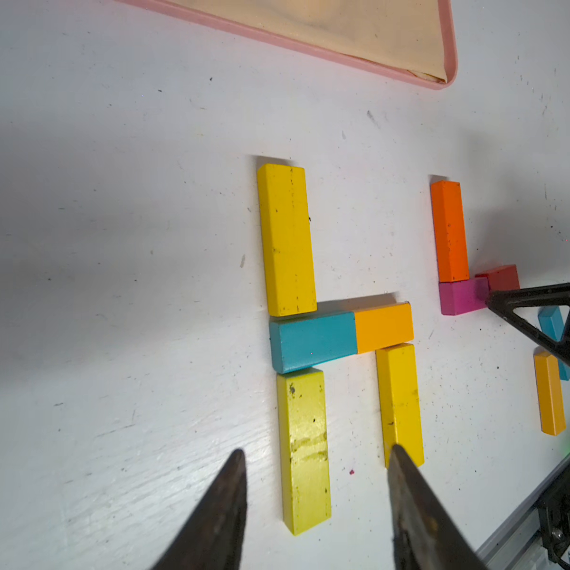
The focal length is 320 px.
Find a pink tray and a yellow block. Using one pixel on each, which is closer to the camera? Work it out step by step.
Pink tray: pixel (308, 48), depth ≈ 22.9 cm
Yellow block: pixel (283, 218), depth ≈ 20.4 cm
Comparison: 20.4 < 22.9
Closer to the camera: yellow block
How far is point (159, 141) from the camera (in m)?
0.179
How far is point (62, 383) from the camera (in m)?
0.150
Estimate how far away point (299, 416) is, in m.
0.201
